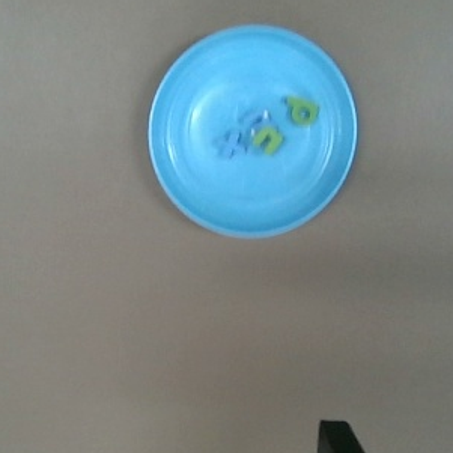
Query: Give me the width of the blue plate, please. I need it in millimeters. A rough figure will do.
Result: 198
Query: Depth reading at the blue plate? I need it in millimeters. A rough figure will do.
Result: 572
